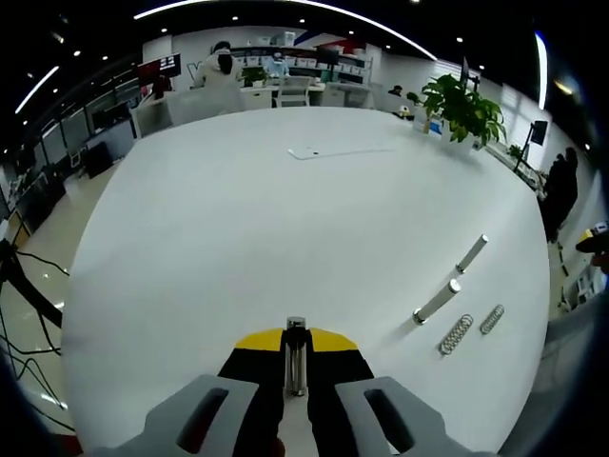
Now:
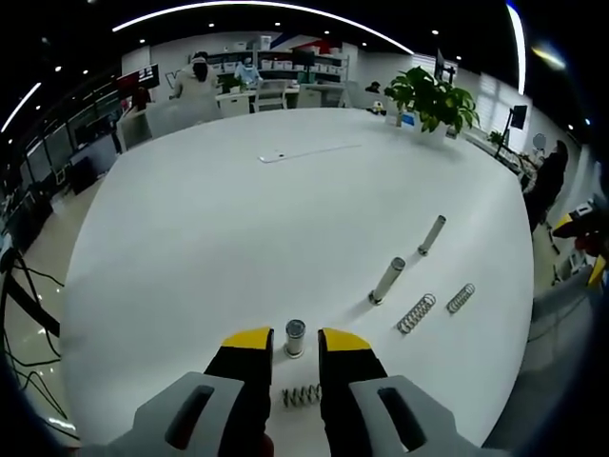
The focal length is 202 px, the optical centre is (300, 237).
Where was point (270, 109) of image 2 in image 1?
[293, 105]
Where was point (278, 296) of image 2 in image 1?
[321, 312]
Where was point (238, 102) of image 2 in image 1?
[260, 96]
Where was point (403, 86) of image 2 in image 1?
[433, 92]
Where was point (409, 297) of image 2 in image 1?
[449, 317]
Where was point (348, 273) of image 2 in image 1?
[393, 289]
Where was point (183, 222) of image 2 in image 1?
[208, 217]
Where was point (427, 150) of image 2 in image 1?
[455, 161]
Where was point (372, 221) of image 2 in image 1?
[413, 233]
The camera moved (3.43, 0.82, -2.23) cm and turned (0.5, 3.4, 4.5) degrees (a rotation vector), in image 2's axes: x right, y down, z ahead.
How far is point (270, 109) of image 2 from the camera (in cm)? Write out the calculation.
Match in image 1: (293, 105)
Lens distortion: too large to triangulate
Estimated depth ~ 246.6 cm
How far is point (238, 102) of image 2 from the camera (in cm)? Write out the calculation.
Match in image 1: (260, 96)
Lens distortion: too large to triangulate
Estimated depth ~ 216.4 cm
